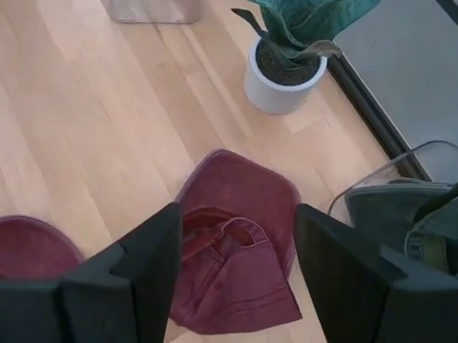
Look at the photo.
If the photo were rotated 180 degrees, which side would the maroon cloth @ (14, 248) end up on, left or right? Right.
If the robot was trying to centre the maroon cloth @ (14, 248), did its aim overshoot to the left? No.
Which direction in the camera image, left or right, would you advise sending the gripper so it ends up nearer the small potted plant @ (278, 91)? Right.
